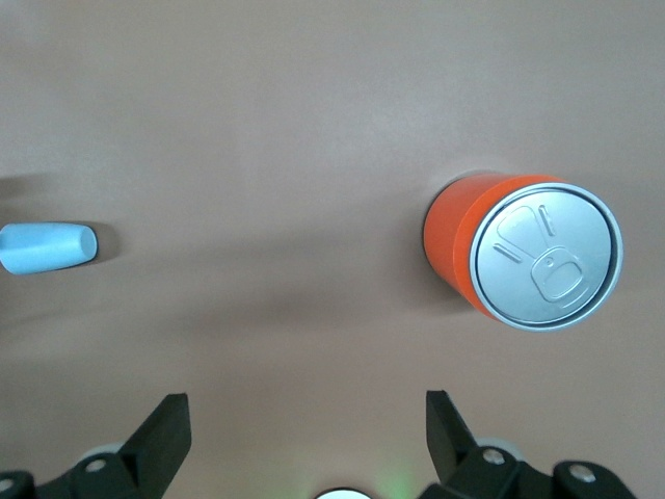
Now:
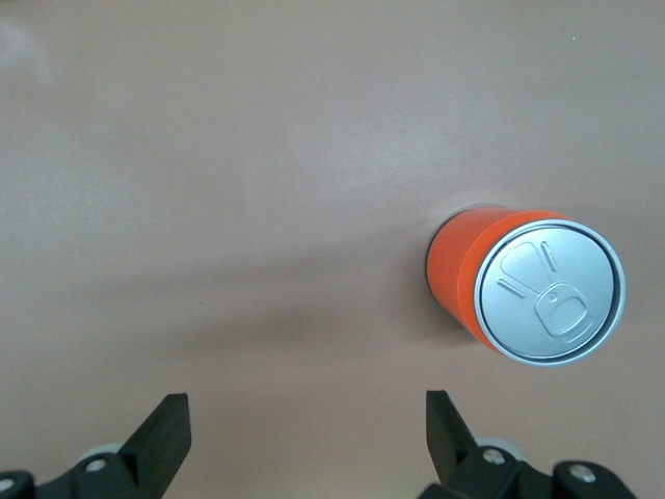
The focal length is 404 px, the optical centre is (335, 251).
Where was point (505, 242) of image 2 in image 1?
[502, 207]
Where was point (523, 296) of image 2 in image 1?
[519, 261]
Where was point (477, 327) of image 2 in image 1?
[472, 293]
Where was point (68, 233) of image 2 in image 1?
[59, 199]
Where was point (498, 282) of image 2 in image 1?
[494, 246]
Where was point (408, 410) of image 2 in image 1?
[403, 377]
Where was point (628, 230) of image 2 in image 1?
[628, 198]
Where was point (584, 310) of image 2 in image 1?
[580, 275]
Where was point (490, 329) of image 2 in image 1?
[486, 294]
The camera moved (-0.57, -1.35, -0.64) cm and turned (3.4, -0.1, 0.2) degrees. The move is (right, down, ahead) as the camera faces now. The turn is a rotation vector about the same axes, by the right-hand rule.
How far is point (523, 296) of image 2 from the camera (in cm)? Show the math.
In image 1: (519, 261)
Lens distortion: small
With the camera's turn undone = (519, 261) rotated by (-3.4, 0.1, -0.2) degrees = (521, 284)
Disparity in y = 284 - 296 = -12 px
Pixels from centre = 284 - 251 = 33 px
Depth = (focal length × move down - pixels from centre × move ahead) / disparity = (404 × (-1.35) - 33 × (-0.64)) / (-12) = (-545.4 - (-21.12)) / (-12) = -524.28 / (-12) = 43.7 cm
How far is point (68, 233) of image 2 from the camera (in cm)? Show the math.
In image 1: (59, 199)
Lens distortion: small
With the camera's turn undone = (59, 199) rotated by (-3.4, 0.1, -0.2) degrees = (61, 224)
Disparity in y = 224 - 233 = -9 px, too small to triangulate
Depth ≈ 63.8 cm
